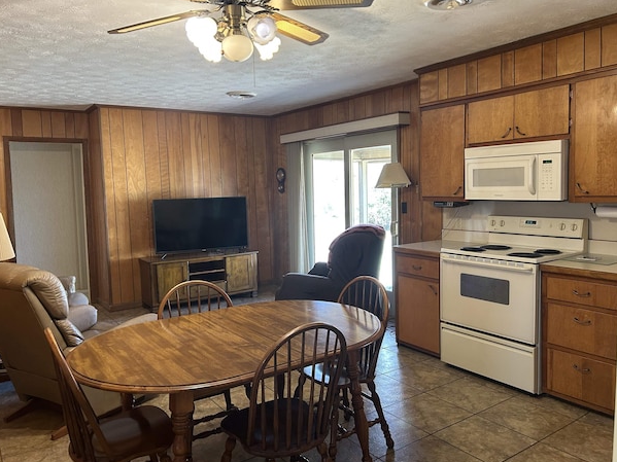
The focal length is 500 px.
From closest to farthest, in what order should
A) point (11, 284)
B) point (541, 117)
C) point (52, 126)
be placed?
point (11, 284) < point (541, 117) < point (52, 126)

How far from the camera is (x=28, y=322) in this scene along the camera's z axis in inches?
110

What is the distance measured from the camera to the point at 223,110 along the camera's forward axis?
20.8 ft

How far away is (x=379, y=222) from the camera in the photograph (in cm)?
536

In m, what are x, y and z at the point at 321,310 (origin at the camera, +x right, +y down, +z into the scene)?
(0.08, 0.45, 2.85)

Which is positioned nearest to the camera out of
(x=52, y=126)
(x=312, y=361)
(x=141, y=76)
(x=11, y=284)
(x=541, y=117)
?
(x=312, y=361)

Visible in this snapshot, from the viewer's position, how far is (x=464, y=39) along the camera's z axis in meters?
3.42

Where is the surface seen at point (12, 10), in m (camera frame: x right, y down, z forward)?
(-1.59, -1.19, 2.66)

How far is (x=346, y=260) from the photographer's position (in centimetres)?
406

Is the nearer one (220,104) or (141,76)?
(141,76)

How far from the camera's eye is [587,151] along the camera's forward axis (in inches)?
126

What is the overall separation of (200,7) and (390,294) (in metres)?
3.41

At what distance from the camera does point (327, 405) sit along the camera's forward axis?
2.01m

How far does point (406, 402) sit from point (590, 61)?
97.3 inches

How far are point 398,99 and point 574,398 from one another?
3.10 m

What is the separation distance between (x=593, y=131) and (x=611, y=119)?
0.40ft

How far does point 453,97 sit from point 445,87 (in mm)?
125

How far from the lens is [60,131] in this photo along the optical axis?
19.4 feet

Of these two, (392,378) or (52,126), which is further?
(52,126)

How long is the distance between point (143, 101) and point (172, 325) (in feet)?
11.9

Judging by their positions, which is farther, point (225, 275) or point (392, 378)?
point (225, 275)

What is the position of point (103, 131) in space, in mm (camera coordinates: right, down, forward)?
(-2331, -1136, 5643)

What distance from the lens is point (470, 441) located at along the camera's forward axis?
2.77 m
